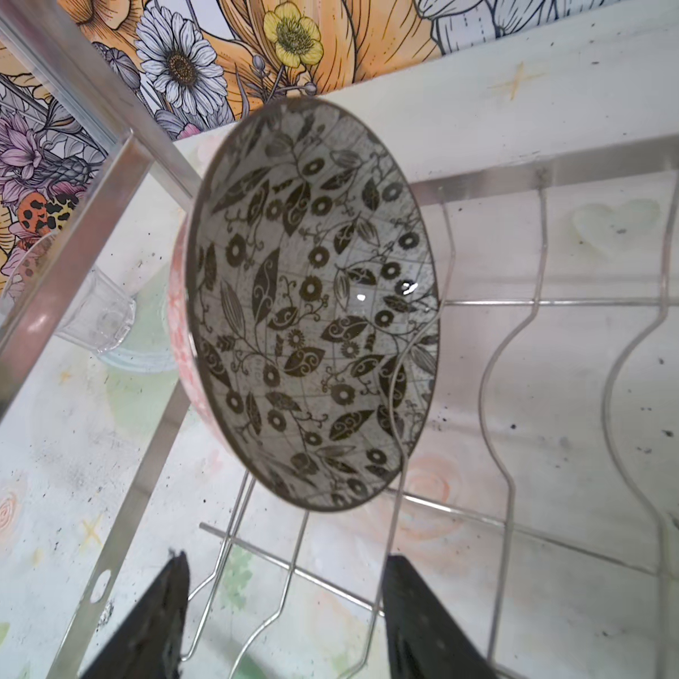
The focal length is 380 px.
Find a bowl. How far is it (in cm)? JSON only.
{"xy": [311, 305], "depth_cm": 17.2}
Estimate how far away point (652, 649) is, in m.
0.126
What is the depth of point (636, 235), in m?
0.182
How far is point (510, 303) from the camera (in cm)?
19.8
